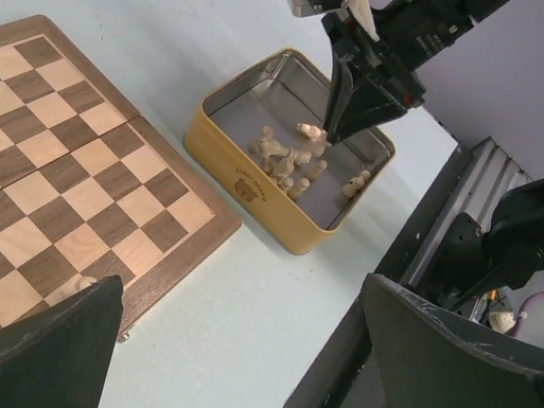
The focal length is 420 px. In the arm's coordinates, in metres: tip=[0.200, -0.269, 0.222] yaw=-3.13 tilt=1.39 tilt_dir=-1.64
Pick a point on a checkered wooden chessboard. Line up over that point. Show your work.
Checkered wooden chessboard: pixel (41, 187)
Spot straight below the gripper: (138, 366)
Gap right in the image ≈ -0.096 m
Gap up in the image ≈ 0.127 m
Image right, in the arm's axes = (cos(yaw), sin(yaw)) = (cos(-3.13), sin(-3.13)) = (-1.000, -0.012)
Image up, in the arm's axes = (-sin(yaw), cos(yaw)) = (0.012, -1.000)
Move = gap right × image right + gap up × image up = -0.096 × (-1.000, -0.012) + 0.127 × (0.012, -1.000) = (0.098, -0.126) m
Goal = tip + move = (0.200, -0.269) + (0.098, -0.126) = (0.298, -0.395) m
Distance to move = √(0.098² + (-0.126)²) = 0.160 m
Lined up before moving (within 0.02 m)? 0.160 ≥ 0.02, so no
